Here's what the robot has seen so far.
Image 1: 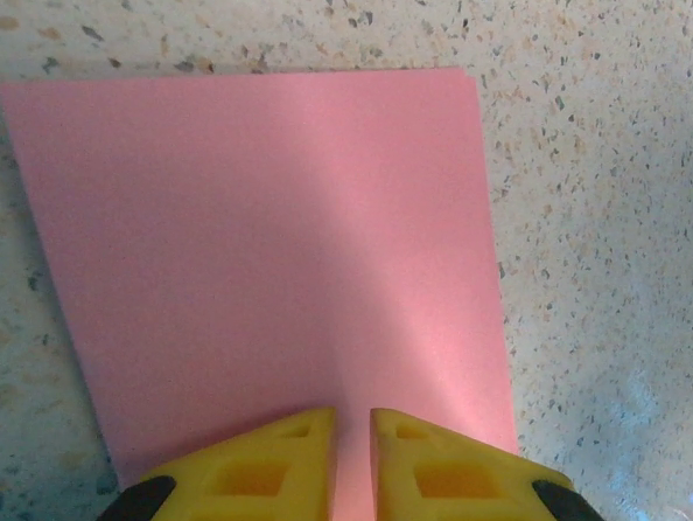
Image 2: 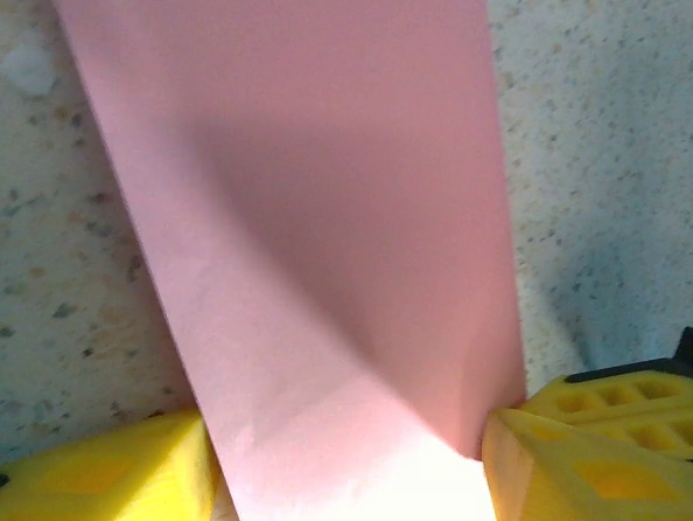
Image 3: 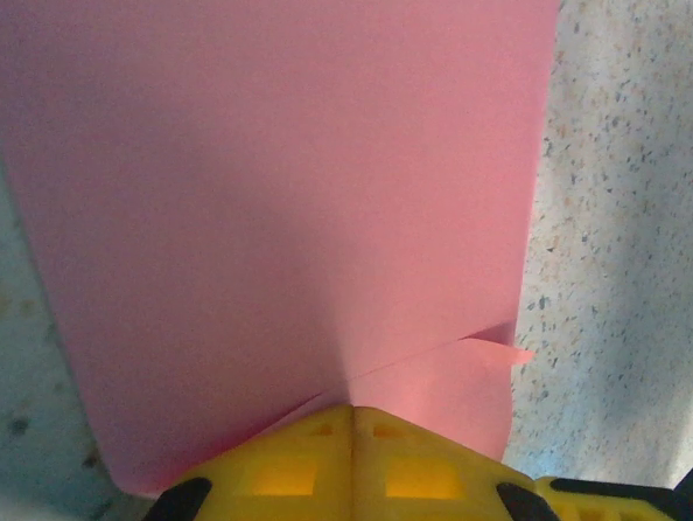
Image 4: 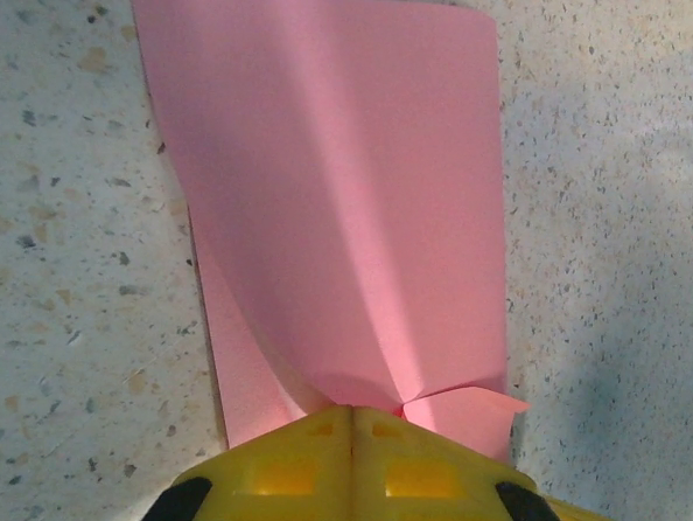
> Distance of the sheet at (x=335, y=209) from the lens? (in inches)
about 4.2 inches
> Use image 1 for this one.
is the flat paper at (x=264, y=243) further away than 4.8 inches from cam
nope
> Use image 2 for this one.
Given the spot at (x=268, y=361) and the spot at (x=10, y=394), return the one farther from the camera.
the spot at (x=268, y=361)
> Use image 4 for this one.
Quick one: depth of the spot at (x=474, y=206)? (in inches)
about 5.4 inches
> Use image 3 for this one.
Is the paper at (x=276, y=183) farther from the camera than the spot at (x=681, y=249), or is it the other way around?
the spot at (x=681, y=249)
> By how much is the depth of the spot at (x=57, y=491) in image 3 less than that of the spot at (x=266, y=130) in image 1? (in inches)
0.8 inches
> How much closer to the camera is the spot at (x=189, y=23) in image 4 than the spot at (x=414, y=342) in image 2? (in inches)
1.3 inches
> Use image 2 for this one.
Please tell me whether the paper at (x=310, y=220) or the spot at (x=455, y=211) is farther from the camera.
the spot at (x=455, y=211)
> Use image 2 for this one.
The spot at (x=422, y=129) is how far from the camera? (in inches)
about 4.7 inches
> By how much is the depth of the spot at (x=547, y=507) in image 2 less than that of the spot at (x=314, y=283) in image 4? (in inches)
1.6 inches
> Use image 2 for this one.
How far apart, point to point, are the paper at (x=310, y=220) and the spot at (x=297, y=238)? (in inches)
about 0.2 inches
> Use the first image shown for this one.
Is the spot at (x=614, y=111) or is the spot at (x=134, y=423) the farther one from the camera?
the spot at (x=614, y=111)
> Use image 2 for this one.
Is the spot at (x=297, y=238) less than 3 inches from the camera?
nope
